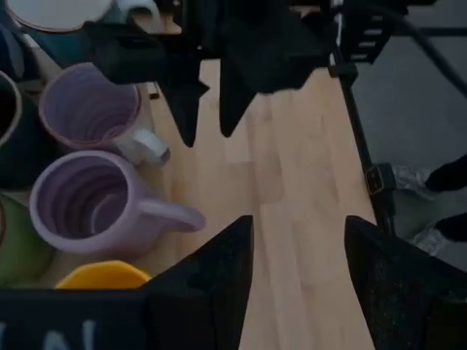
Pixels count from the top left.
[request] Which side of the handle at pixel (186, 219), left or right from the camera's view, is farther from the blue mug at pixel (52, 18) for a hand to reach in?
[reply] Right.
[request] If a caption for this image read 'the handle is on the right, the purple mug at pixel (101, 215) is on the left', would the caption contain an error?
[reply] No.
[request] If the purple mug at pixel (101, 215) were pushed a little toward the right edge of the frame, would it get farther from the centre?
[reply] No.
